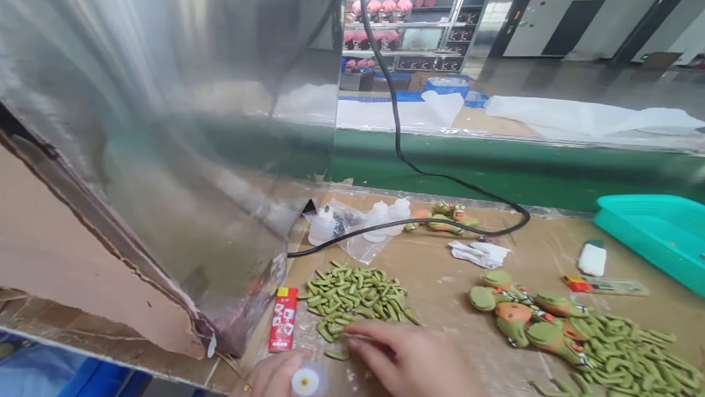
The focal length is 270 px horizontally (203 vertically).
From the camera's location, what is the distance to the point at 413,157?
0.71 m

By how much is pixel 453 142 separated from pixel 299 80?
612 mm

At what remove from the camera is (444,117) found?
3.074 feet

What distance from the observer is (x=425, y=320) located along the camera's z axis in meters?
0.35

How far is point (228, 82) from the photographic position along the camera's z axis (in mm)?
328

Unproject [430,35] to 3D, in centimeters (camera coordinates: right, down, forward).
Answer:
(123.7, -349.4, 441.7)

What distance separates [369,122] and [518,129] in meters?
0.48

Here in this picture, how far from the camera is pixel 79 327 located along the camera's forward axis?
0.884 ft

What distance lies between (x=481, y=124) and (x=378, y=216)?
2.635 feet

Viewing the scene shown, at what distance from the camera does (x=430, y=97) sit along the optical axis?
1017 mm

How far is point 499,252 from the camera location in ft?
1.39

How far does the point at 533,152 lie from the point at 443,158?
0.28 m

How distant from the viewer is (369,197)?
535 mm

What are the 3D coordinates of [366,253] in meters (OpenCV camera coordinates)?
(0.018, 0.108, 0.417)

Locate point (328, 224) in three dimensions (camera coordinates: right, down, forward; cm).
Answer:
(-3.7, 4.8, 38.9)

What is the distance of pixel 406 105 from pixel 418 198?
1.960 ft

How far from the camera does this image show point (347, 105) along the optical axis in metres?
0.99
